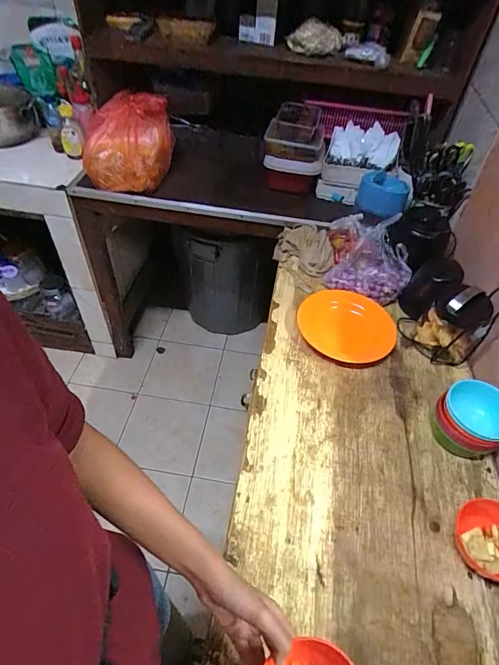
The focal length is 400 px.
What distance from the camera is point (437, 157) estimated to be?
0.970 meters

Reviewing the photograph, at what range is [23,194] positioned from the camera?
1143 mm

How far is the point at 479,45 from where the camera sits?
965 millimetres

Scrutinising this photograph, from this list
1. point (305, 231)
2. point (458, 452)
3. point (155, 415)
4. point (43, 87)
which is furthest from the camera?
point (155, 415)

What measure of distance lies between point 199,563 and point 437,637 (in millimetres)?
360

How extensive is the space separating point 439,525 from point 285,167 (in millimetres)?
946

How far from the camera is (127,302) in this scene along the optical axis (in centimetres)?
159.3

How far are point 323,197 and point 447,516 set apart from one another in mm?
871

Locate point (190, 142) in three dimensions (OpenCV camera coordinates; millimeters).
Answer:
(-196, -633, 1325)

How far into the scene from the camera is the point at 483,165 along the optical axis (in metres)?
0.878

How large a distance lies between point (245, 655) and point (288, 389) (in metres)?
0.424

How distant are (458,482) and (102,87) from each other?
1.352 m

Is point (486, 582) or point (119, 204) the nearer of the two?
point (486, 582)

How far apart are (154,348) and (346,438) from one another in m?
1.179

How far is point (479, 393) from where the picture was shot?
27.20 inches

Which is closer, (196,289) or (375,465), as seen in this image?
(375,465)

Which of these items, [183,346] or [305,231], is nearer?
[305,231]

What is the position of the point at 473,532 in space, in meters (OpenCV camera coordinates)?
(0.340, 0.304, 0.603)

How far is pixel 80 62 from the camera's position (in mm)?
1170

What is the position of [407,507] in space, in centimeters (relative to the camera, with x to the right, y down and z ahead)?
(25.4, 28.1, 63.9)

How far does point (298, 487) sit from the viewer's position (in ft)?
2.126

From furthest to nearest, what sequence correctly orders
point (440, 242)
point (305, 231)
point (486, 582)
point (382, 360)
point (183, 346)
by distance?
point (183, 346)
point (305, 231)
point (440, 242)
point (382, 360)
point (486, 582)

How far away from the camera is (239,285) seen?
1503mm
